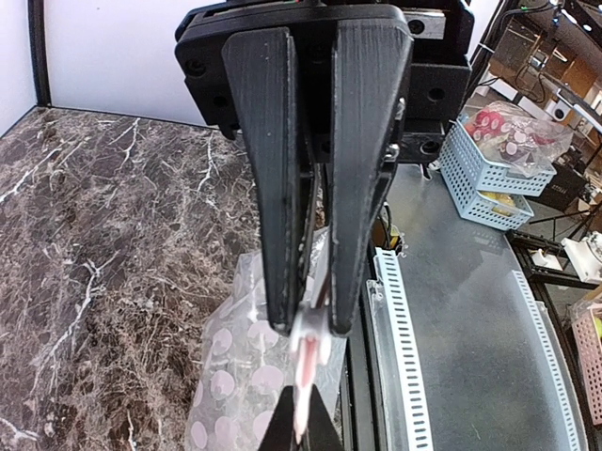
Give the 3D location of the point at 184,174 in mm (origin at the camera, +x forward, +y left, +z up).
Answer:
(544, 191, 93)

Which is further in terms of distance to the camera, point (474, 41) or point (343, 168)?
point (474, 41)

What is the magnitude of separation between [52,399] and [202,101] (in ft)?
1.173

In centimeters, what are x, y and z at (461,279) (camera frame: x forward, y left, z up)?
(54.9, -31.8, -9.9)

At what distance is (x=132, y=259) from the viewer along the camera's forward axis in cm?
40.2

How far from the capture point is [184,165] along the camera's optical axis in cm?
55.8

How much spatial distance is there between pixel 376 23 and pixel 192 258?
1.341 feet

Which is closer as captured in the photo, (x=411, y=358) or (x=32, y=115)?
(x=411, y=358)

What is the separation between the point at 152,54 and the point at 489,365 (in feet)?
2.899

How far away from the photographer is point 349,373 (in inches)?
14.96

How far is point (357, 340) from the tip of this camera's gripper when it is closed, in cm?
34.4

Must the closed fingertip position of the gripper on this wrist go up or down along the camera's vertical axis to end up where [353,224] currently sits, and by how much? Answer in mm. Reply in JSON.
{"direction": "up", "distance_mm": 55}

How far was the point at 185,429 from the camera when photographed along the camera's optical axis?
277mm

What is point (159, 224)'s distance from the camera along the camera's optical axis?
456mm

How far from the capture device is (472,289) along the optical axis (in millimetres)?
539

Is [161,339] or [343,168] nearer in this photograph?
[343,168]

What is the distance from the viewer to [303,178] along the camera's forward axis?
8.4 cm

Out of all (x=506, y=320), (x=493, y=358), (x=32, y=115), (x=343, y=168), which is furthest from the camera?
(x=32, y=115)

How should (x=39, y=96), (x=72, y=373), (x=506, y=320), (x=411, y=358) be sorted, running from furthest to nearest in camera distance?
(x=39, y=96), (x=506, y=320), (x=411, y=358), (x=72, y=373)

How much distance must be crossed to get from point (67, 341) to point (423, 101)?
411mm

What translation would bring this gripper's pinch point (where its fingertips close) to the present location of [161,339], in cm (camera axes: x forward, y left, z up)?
(25.1, 15.8, -7.9)

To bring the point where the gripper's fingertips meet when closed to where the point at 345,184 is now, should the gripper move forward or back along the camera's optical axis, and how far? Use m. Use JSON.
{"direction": "back", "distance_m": 0.023}

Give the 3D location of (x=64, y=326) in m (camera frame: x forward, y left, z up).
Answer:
(0.310, 0.276, -0.120)

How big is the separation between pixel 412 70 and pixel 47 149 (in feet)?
2.162

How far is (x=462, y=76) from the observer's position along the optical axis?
9.1 cm

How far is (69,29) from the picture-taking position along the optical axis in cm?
51.7

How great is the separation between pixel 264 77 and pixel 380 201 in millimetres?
58
